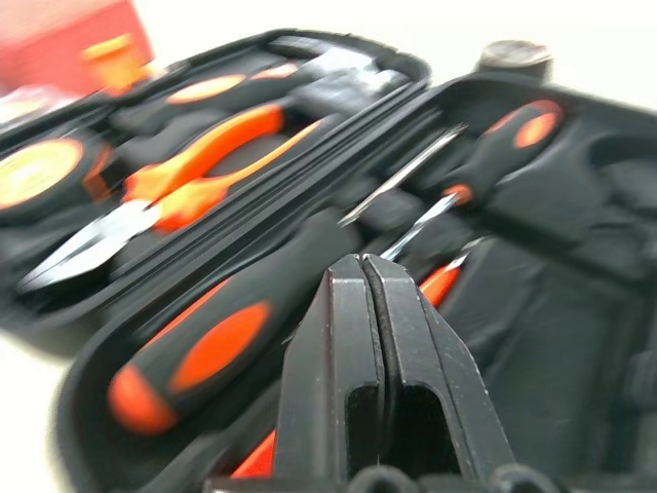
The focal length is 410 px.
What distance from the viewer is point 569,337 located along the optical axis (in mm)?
132

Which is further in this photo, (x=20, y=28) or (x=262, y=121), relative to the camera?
(x=20, y=28)

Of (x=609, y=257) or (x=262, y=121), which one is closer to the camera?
(x=609, y=257)

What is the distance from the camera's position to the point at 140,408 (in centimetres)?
10.9

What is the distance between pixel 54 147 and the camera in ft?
0.622

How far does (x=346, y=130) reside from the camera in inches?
7.40

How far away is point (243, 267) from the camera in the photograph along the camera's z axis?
0.144 meters

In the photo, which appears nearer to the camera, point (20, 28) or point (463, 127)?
point (463, 127)

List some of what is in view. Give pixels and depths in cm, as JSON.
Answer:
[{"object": "screwdriver handle", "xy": [217, 340], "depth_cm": 11.8}]

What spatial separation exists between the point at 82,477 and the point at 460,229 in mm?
134

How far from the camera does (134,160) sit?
0.191 meters

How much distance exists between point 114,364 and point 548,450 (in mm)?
125

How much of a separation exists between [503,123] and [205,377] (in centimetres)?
17.1

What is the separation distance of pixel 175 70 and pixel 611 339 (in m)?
0.250

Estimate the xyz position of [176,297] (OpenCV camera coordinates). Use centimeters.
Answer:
(-5.1, 1.6, 13.4)

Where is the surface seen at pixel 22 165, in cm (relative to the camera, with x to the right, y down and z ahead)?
(-13.9, -3.7, 18.1)

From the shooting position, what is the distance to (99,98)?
0.220 meters

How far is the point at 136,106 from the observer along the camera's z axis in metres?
0.219
